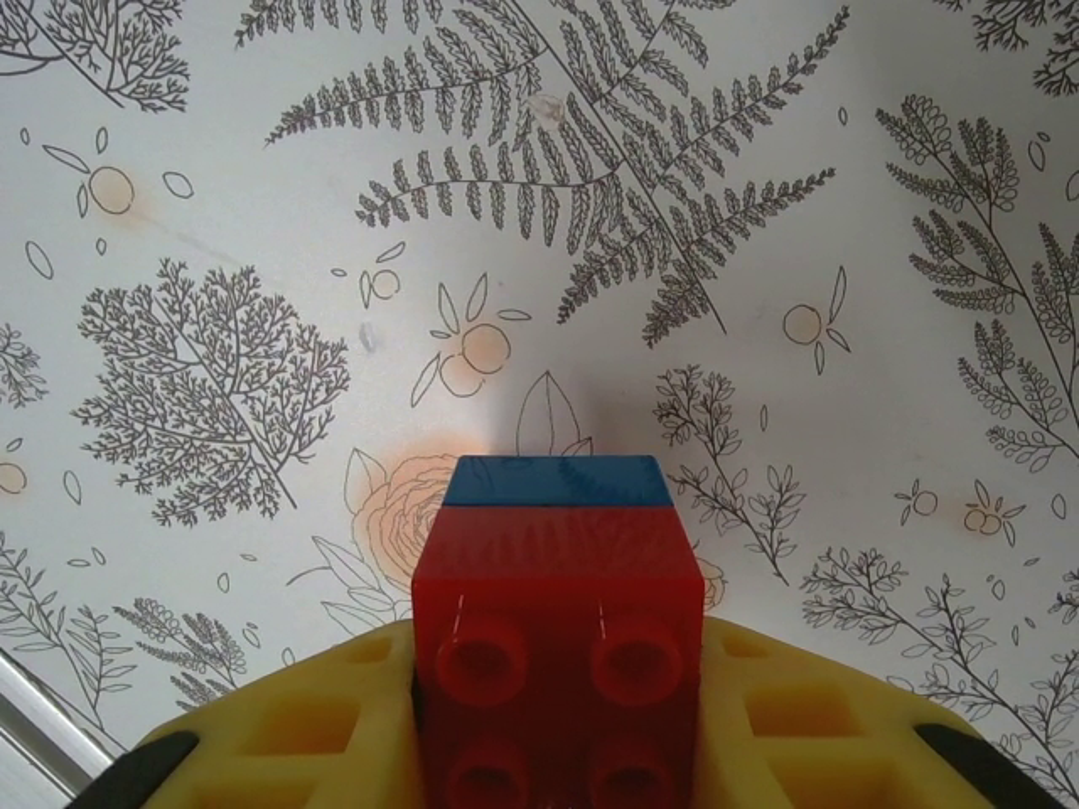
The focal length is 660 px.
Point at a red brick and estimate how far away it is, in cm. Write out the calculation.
Position in the image: (555, 624)
Edges: (417, 658), (698, 658)
Apparent size = 698 - 417 = 281 px
True size ≈ 3.4 cm
Depth = focal length × true size / apparent size = 660 × 3.4 / 281 = 8.0 cm
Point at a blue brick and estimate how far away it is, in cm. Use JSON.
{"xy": [553, 481], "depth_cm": 10.3}
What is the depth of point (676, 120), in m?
0.127
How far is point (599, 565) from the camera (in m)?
0.079
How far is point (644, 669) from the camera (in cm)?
7.8
